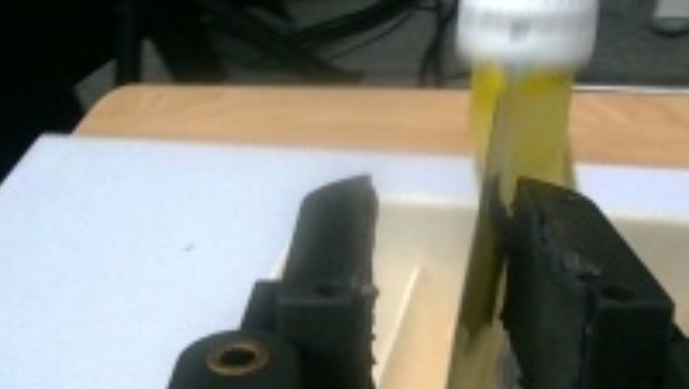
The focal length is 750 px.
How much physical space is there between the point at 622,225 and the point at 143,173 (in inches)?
13.06

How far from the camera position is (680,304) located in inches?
9.74

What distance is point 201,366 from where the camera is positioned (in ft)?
0.228

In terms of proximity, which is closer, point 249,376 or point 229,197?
point 249,376

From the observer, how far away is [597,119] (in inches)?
16.81

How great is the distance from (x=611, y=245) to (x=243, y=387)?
0.149ft

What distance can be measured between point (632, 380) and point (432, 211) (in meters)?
0.209

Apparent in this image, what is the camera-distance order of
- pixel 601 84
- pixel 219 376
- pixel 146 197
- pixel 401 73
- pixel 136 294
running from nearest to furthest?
pixel 219 376
pixel 136 294
pixel 146 197
pixel 601 84
pixel 401 73

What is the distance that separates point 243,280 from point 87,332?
90 millimetres

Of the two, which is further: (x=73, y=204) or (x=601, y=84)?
(x=601, y=84)

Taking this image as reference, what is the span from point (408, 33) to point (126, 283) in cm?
130.6

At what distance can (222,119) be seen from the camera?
0.529 m

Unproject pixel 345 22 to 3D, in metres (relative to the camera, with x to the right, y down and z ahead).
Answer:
(0.006, -0.381, 1.667)

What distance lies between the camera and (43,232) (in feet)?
1.561

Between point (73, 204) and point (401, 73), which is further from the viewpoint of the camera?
point (401, 73)

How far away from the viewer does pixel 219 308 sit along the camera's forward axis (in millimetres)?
390

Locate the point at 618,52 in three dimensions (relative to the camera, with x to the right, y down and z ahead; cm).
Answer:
(50.5, -26.0, 136.7)

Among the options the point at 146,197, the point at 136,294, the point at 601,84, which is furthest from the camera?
the point at 601,84

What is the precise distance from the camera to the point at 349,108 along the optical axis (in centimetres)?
49.7

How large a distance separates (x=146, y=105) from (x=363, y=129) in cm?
18.6

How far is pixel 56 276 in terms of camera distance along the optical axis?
1.456 feet

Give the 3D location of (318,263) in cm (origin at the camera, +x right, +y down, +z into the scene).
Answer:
(-0.3, 0.8, 8.4)

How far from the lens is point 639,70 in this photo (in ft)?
4.325
